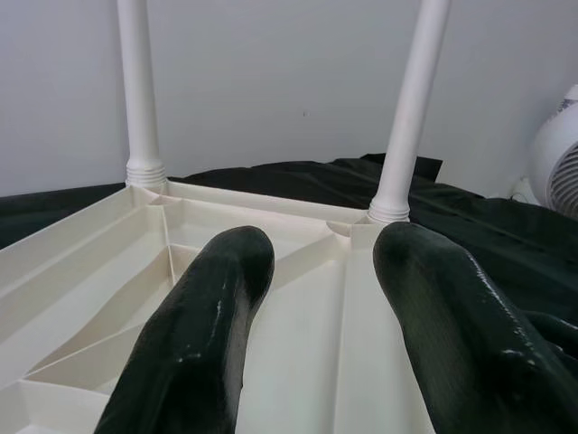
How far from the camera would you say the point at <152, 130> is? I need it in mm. I'd estimate 524 millimeters.
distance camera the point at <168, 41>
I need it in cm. Roughly 50.2 centimeters from the viewpoint.
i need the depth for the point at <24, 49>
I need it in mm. About 427 millimeters from the camera.
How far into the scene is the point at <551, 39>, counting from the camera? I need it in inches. 33.4 inches from the camera.
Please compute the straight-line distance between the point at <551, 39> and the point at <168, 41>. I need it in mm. About 847 millimeters apart.
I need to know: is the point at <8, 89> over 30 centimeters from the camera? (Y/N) Y
